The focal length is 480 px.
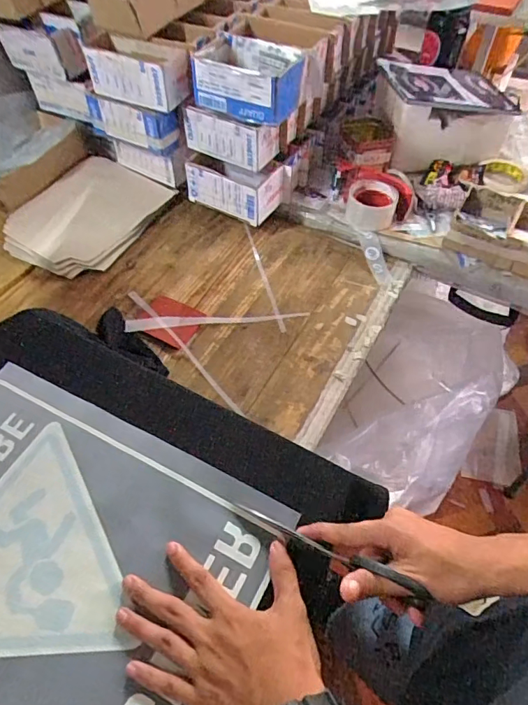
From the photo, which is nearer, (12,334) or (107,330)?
(12,334)

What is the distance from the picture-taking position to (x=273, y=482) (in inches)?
19.46

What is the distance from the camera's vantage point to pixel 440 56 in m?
0.997

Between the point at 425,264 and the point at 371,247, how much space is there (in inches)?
3.78

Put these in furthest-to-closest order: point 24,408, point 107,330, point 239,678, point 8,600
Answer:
point 107,330
point 24,408
point 8,600
point 239,678

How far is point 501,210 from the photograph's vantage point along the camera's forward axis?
2.727 ft

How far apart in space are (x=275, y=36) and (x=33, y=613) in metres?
0.933

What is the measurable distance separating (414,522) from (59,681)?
12.33 inches

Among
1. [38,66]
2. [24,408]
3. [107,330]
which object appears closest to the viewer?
[24,408]

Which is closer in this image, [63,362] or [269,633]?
[269,633]

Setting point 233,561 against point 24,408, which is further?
point 24,408

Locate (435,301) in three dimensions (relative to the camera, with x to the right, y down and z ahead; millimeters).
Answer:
(369, -111, 1031)

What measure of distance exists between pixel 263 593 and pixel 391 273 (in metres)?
0.579

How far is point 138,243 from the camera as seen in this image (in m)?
0.877

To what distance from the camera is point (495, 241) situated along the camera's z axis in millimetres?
760

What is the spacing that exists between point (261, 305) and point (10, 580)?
1.657 ft

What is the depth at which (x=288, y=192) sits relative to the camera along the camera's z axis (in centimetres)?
88.8

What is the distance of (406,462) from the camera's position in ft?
2.941

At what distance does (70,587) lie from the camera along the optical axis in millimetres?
418

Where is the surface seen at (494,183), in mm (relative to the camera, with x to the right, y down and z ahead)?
(438, -321, 912)

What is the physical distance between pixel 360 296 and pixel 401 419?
0.225 metres

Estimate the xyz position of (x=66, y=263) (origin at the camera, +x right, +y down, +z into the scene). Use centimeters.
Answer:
(-34.0, -15.3, 82.3)

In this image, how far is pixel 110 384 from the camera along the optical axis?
54.3 centimetres
